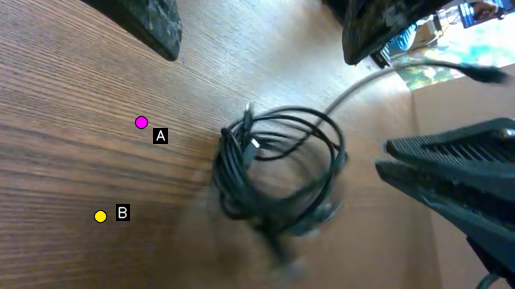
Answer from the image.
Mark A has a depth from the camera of 170 mm.
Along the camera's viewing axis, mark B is 143 mm out.
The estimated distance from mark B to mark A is 61 mm.
